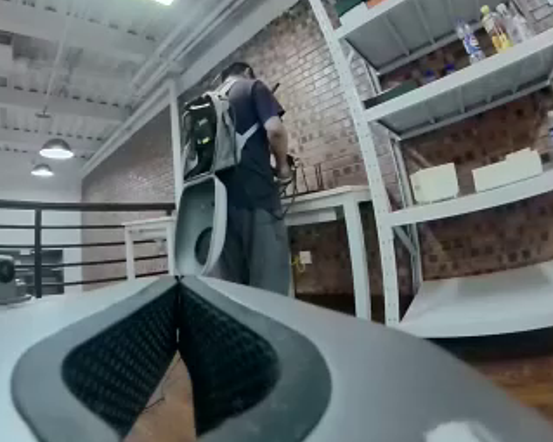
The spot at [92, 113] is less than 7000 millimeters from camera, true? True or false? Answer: true
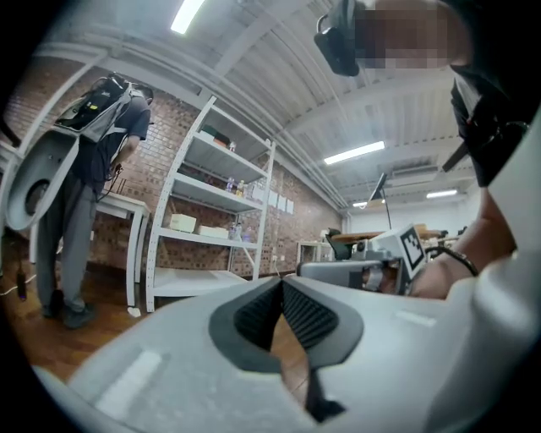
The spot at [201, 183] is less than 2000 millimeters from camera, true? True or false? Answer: true
